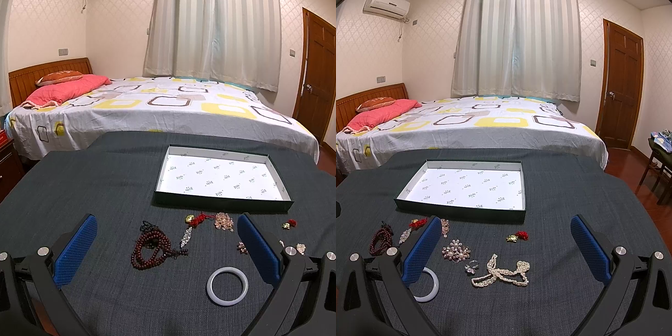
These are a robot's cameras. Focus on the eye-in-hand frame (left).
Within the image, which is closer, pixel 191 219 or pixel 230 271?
pixel 230 271

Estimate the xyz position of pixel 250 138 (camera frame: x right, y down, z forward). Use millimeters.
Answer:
(353, -129, 662)

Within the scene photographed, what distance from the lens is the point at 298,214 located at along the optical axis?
317 mm

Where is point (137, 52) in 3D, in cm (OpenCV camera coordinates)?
(-38.4, -144.4, 173.2)

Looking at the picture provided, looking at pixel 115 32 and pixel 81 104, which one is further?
pixel 115 32

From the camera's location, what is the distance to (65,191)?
1.240 feet

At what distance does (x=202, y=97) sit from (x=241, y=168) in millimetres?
648

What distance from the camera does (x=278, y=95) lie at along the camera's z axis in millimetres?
1714

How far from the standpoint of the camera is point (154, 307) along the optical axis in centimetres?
18.5

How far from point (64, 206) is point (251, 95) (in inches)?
68.84

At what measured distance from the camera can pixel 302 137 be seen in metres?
0.609

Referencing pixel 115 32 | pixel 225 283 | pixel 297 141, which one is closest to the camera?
pixel 225 283

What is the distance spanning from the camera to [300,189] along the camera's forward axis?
391 mm

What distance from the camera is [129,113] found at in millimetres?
721

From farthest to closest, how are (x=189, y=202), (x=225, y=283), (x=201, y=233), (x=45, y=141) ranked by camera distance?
(x=45, y=141), (x=189, y=202), (x=201, y=233), (x=225, y=283)

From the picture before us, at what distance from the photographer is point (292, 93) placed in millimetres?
1643

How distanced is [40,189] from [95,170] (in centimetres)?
18.0

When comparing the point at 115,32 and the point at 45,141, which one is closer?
the point at 45,141

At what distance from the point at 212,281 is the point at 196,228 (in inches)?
4.48

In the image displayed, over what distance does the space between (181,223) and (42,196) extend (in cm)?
36.4

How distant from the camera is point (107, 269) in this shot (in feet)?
0.760

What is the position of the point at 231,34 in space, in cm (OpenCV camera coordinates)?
(71.9, -150.7, 136.5)

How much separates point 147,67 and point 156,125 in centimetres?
151.4
